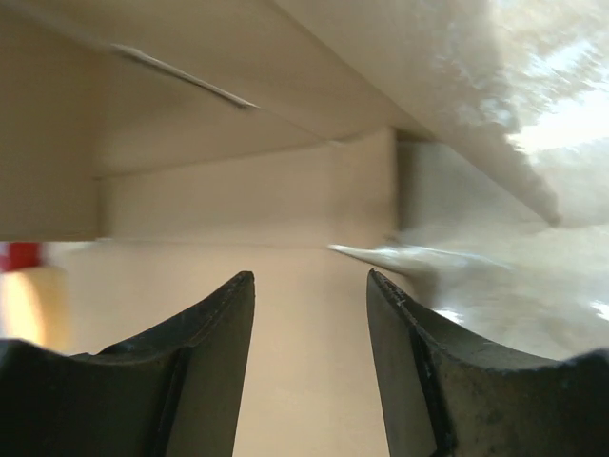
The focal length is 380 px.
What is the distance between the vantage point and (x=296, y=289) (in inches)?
9.12

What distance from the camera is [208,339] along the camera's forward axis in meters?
0.084

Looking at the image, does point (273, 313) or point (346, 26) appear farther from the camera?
point (273, 313)

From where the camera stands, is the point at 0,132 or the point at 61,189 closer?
the point at 0,132

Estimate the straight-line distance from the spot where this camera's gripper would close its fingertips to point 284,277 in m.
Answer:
0.088

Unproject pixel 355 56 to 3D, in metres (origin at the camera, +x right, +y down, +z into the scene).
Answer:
(0.023, -0.093, 0.195)

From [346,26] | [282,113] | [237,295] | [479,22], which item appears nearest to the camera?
[237,295]

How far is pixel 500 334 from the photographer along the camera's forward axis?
16.8 cm

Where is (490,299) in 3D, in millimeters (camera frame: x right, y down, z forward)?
(81, 30, 169)

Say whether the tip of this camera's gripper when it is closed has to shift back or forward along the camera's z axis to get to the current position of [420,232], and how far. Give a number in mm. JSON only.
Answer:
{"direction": "forward", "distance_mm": 36}

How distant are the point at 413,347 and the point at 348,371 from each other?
0.485ft

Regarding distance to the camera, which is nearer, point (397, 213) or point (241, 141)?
point (397, 213)

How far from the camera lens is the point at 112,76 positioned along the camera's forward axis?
0.298 metres

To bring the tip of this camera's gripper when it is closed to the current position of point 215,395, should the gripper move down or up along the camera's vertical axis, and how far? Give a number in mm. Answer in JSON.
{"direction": "down", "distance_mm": 21}

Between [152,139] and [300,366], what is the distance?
0.651 ft

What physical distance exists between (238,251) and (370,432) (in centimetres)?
13.8

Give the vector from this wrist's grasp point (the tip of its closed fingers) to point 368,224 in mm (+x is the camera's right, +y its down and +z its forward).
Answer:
(31, -23, 50)

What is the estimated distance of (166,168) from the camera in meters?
0.288

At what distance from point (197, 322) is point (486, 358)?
0.065 m

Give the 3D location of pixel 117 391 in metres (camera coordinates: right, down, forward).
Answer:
(-0.026, 0.021, 0.049)

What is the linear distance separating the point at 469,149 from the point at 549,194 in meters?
0.038

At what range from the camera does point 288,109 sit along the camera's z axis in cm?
21.5

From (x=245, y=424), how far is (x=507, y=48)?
27.6 cm

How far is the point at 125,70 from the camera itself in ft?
0.965

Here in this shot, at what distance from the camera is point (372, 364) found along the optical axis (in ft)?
0.677

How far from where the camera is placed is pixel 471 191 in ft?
0.558

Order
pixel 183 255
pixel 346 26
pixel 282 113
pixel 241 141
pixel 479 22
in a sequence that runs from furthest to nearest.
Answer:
1. pixel 183 255
2. pixel 241 141
3. pixel 282 113
4. pixel 346 26
5. pixel 479 22
